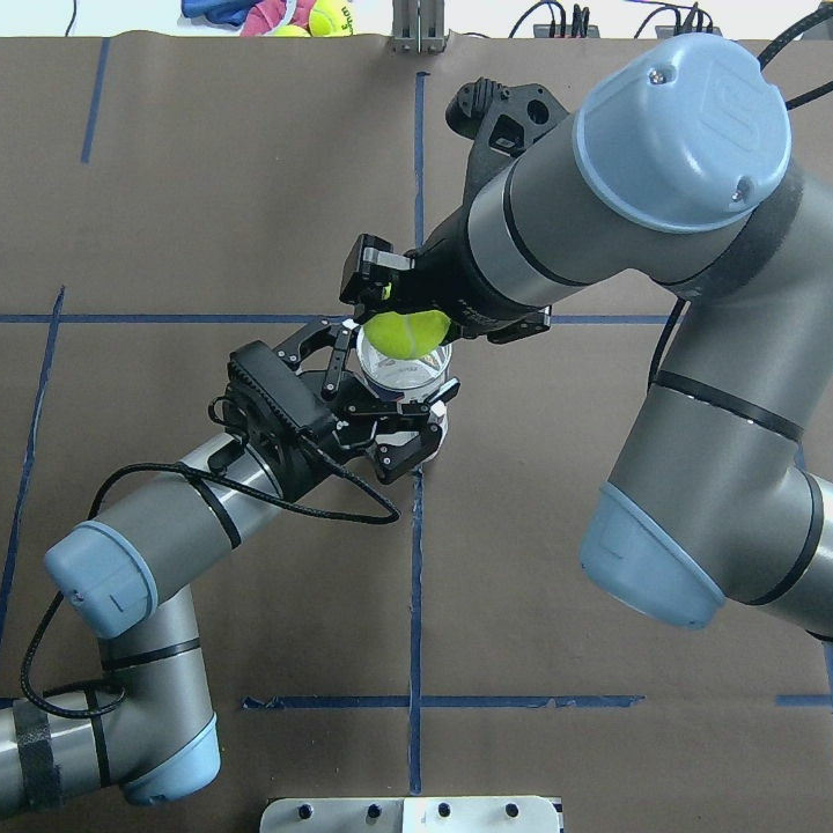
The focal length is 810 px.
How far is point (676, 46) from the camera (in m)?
0.310
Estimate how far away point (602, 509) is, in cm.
40.3
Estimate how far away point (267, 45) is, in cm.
103.1
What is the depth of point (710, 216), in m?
0.323
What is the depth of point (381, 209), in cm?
94.4
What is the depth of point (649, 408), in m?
0.399
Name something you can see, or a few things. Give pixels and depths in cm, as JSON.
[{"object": "pink cloth", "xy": [264, 17], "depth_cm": 116.3}, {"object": "blue cloth", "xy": [235, 13], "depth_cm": 116.7}, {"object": "aluminium frame post", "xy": [418, 26], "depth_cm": 99.2}, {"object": "spare tennis ball on desk", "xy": [327, 17], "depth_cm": 111.4}]
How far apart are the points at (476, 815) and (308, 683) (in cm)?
19.1
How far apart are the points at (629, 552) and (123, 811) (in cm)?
57.2
